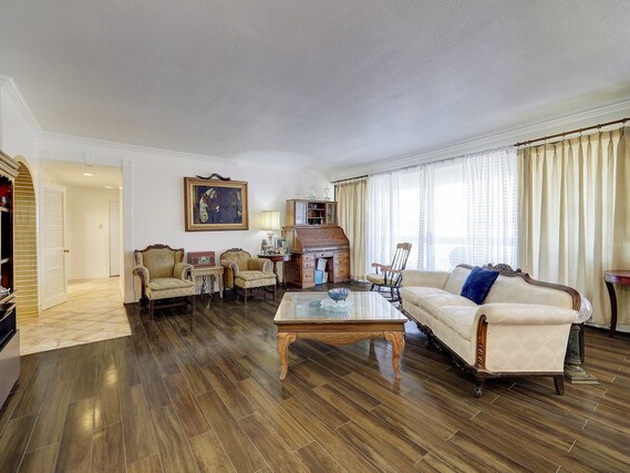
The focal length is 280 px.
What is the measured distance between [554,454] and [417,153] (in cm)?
465

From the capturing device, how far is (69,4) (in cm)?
173

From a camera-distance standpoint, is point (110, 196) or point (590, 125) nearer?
point (590, 125)

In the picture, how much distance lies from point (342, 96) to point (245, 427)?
306 centimetres

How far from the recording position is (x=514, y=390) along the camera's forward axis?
7.01 ft

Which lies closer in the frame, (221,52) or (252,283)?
(221,52)

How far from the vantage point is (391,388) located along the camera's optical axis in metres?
2.15

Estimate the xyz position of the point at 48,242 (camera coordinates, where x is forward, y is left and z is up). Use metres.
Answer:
(4.27, 4.12, -0.09)

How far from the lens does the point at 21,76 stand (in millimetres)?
2544

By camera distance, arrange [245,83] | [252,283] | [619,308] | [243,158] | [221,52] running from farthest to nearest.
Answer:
[243,158] → [252,283] → [619,308] → [245,83] → [221,52]

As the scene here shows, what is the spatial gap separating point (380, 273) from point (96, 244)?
24.1 feet

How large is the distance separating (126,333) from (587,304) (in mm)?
4550

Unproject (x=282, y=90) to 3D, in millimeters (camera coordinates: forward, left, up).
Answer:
(2856, 331, 1492)

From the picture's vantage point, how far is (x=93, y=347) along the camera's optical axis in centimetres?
292

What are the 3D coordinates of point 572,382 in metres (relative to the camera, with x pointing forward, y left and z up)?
(2.23, -2.03, -1.15)

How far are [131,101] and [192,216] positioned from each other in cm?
236

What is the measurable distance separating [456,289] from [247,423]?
106 inches

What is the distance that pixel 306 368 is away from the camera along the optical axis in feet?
8.08

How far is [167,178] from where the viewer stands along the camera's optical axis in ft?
16.2

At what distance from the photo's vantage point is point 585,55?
2.36m

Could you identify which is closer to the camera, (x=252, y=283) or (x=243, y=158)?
(x=252, y=283)

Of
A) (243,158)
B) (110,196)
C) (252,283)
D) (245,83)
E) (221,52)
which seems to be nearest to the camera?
(221,52)

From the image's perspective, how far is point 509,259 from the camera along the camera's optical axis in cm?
407
